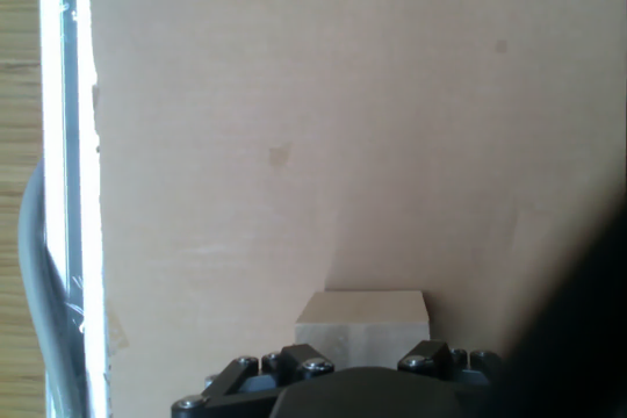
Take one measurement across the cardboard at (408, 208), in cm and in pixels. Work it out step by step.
Actual size ≈ 27.6 cm
Endpoints: (102, 208), (599, 208)
Size in the image = 599 - 102 = 497 px
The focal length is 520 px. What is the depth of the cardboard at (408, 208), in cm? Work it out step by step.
Depth = focal length · actual size / size in the image = 520 · 27.6 / 497 = 28.9 cm
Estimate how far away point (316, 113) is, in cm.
28.9
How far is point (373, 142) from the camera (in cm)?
28.7
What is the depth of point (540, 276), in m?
0.286
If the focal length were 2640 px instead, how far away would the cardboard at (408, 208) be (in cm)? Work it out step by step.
Depth = focal length · actual size / size in the image = 2640 · 27.6 / 497 = 146.6 cm
